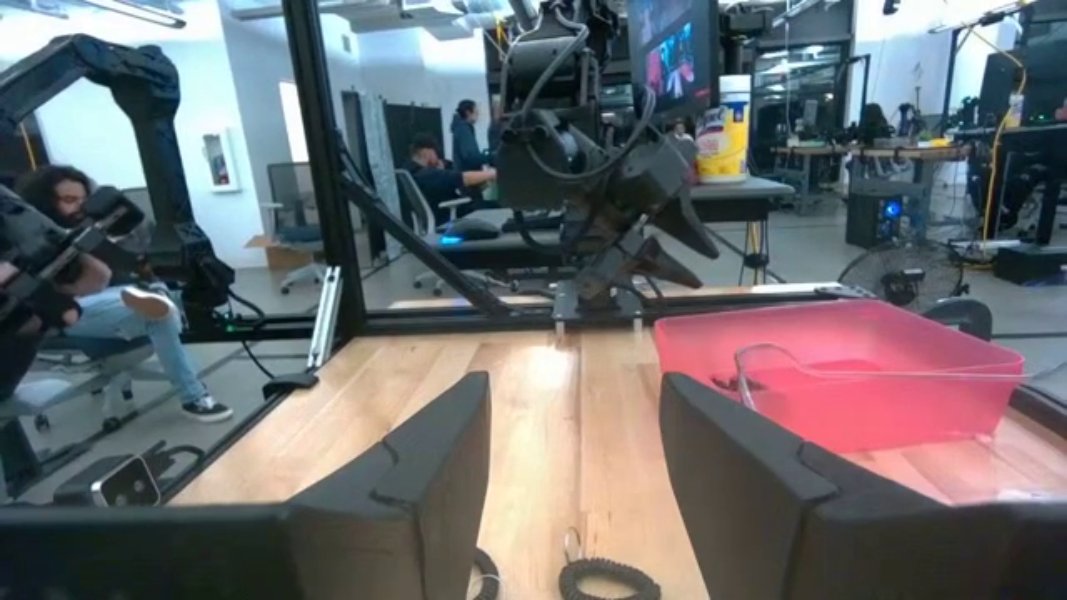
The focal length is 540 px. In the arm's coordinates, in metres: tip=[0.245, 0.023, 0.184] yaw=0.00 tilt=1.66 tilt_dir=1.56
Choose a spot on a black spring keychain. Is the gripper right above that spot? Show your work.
Black spring keychain: at (584, 567)
Spot straight below the gripper: below the image
Gap right in the image ~ 0.011 m
Gap up in the image ~ 0.176 m
Image right, in the arm's axes = (cos(yaw), sin(yaw)) = (cos(0.00), sin(0.00)) = (1.000, 0.000)
Image up, in the arm's axes = (-sin(yaw), cos(yaw)) = (0.000, 1.000)
Move = gap right * image right + gap up * image up = 0.011 * (1.000, 0.000) + 0.176 * (0.000, 1.000) = (0.011, 0.176) m
Target = tip + move = (0.245, 0.023) + (0.011, 0.176) = (0.256, 0.199) m
Length of the move = sqrt(0.011**2 + 0.176**2) = 0.176 m
Lined up (within 0.02 m)? 0.176 >= 0.02, so no
